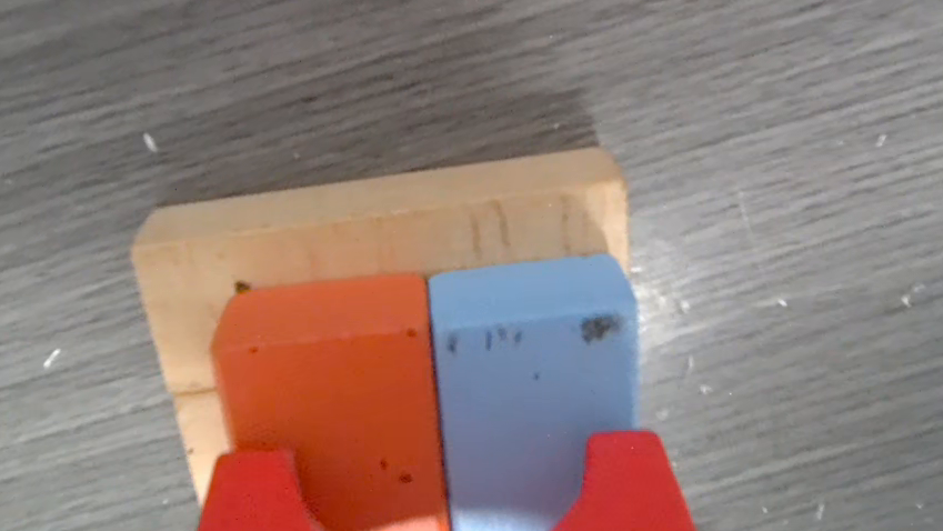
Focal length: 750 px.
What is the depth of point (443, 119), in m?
0.122
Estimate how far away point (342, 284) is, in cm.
11.1
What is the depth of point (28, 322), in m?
0.129
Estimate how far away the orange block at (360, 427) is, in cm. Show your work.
Real size ~ 2.9 cm
Edge pixels: (233, 440), (438, 420)
Size in pixels = sqrt((438 - 233)**2 + (440 - 420)**2) = 206 px
Depth = focal length * real size / size in pixels = 750 * 2.9 / 206 = 10.6 cm
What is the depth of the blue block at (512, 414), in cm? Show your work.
Real size ~ 2.8 cm
Edge pixels: (441, 421), (635, 402)
Size in pixels = sqrt((635 - 441)**2 + (421 - 402)**2) = 195 px
Depth = focal length * real size / size in pixels = 750 * 2.8 / 195 = 10.8 cm
